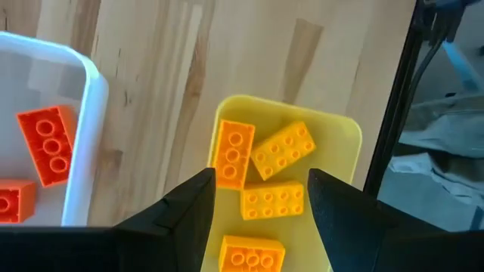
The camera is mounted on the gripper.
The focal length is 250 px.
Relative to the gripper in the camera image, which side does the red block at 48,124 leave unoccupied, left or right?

Right

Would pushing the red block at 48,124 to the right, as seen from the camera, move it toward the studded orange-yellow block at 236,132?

Yes

